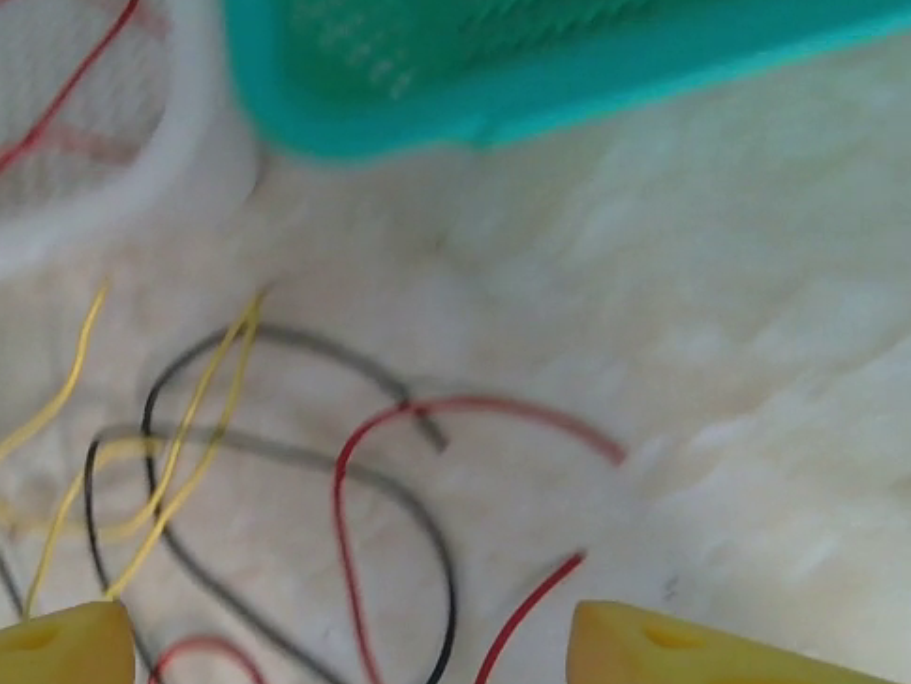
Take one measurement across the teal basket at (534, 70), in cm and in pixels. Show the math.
Real size ≈ 15.0 cm
Opposite edges: (226, 28), (898, 28)
Size in the image = 898 − 226 = 672 px
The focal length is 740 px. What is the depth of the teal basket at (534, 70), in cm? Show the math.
Depth = focal length × real size / size in the image = 740 × 15.0 / 672 = 16.5 cm
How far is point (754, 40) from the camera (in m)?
0.146
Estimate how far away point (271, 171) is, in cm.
30.8
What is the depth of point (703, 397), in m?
0.239
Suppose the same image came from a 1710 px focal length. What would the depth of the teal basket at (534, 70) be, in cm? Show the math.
Depth = focal length × real size / size in the image = 1710 × 15.0 / 672 = 38.2 cm
